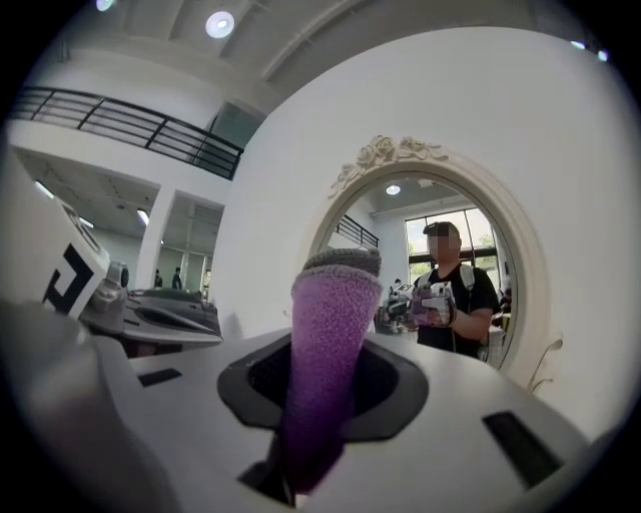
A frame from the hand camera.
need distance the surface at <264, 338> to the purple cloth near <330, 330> Estimated: 0.042 m.
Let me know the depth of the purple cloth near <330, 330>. That's 0.071 m.
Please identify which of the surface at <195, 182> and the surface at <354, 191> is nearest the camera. The surface at <354, 191>.
